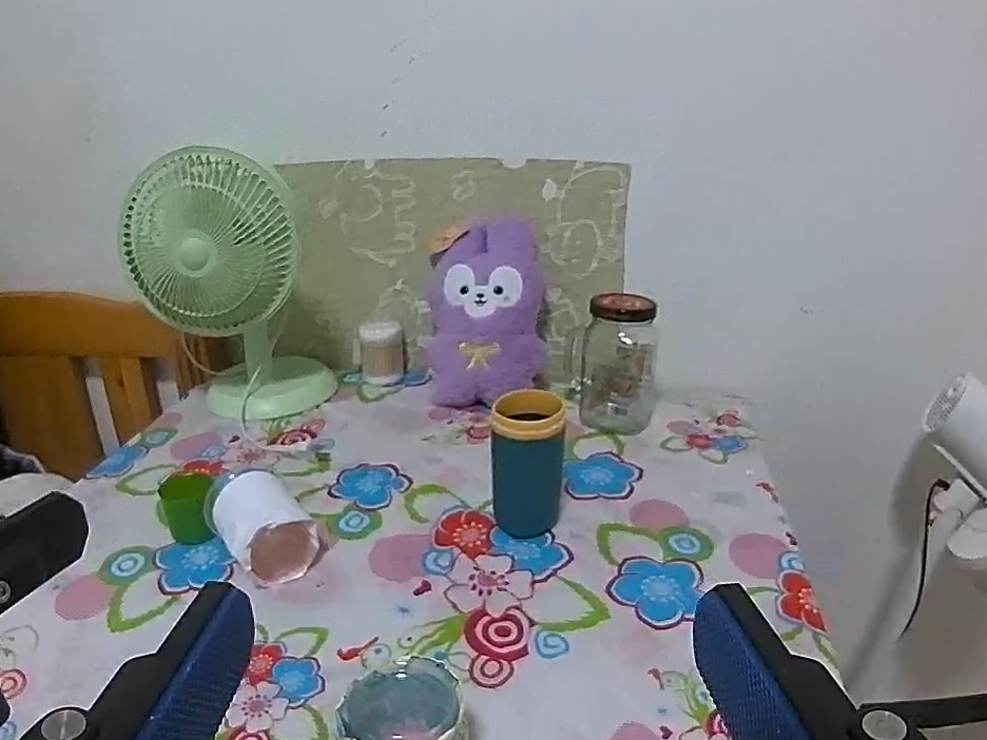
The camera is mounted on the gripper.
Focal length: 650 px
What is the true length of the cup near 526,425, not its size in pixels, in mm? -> Maybe 121 mm.
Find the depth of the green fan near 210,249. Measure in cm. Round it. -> About 62 cm.
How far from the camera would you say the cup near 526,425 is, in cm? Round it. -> I'd estimate 48 cm.
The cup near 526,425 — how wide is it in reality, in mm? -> I'd estimate 56 mm.
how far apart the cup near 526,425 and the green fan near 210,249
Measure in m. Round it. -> My estimate is 0.38 m.
